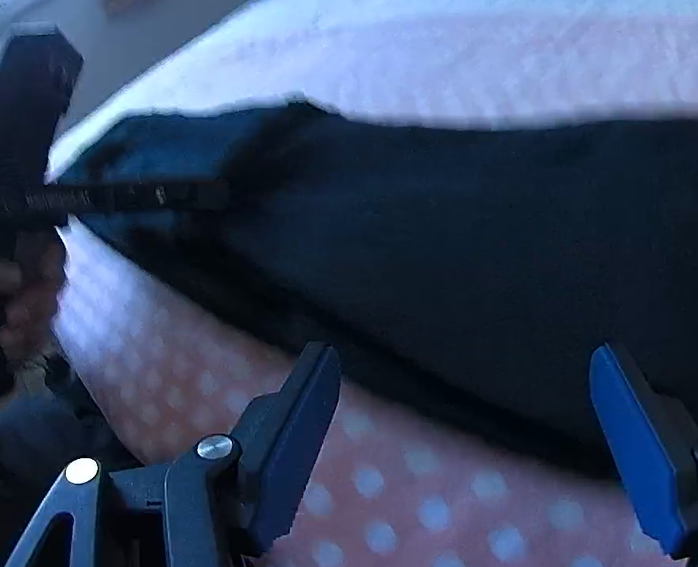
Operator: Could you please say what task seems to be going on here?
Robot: A piece of dark fabric, perhaps a garment, seems to be being handled or folded with grippers.
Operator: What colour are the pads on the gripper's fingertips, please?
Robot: Blue
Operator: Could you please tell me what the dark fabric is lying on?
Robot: A polka-dotted covered surface
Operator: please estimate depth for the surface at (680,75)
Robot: 22.8 cm.
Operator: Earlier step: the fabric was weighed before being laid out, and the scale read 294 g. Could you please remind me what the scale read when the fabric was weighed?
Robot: 294 g
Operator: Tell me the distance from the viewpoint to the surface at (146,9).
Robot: 135.3 cm.
